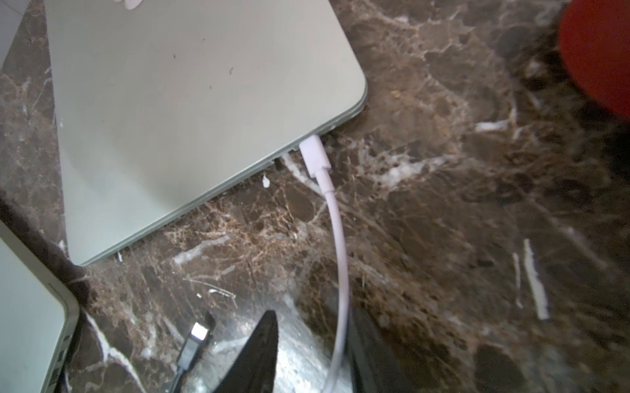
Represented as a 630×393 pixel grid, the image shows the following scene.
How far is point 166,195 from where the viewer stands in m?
0.124

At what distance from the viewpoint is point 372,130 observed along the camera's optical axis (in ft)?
0.338

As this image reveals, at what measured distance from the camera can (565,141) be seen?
80 millimetres

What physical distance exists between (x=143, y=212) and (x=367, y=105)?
13.7 centimetres

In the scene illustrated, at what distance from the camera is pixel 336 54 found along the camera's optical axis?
9.9 cm

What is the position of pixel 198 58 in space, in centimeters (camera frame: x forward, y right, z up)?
(12.6, -6.6, 7.3)

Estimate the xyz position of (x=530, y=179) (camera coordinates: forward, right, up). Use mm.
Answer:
(82, 81, 5)

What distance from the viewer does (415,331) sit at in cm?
8.9

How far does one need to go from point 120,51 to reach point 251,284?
0.172 meters

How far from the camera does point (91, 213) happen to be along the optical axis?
0.471 ft

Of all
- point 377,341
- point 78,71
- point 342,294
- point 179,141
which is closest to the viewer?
point 377,341

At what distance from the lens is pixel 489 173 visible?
0.086 metres

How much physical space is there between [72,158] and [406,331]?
233mm

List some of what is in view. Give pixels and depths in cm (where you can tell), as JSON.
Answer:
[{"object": "limp white cable", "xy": [340, 245]}, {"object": "stiff plug", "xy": [315, 153], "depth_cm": 10.0}, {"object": "laptop", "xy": [190, 112], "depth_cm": 12.4}]

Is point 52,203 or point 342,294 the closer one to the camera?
point 342,294

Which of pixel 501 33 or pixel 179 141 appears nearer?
pixel 501 33

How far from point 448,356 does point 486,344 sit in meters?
0.014

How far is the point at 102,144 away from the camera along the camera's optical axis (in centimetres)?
14.7
